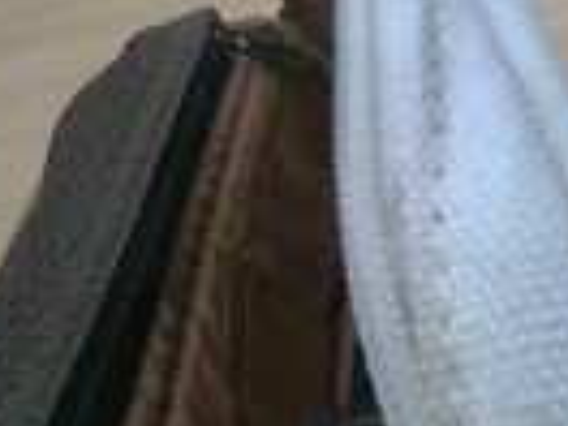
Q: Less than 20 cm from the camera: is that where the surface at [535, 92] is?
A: yes
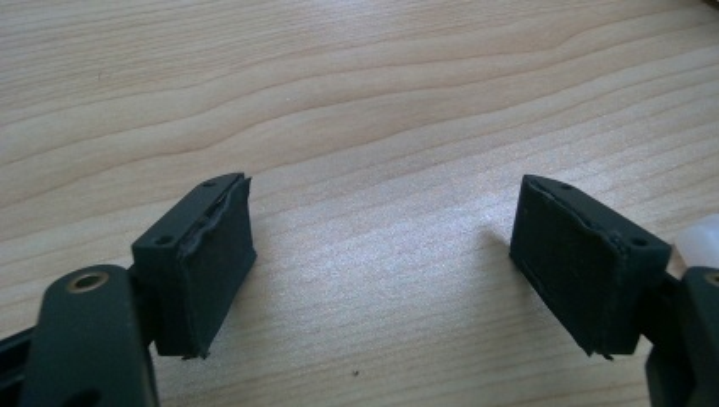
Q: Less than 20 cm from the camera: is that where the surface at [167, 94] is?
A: yes
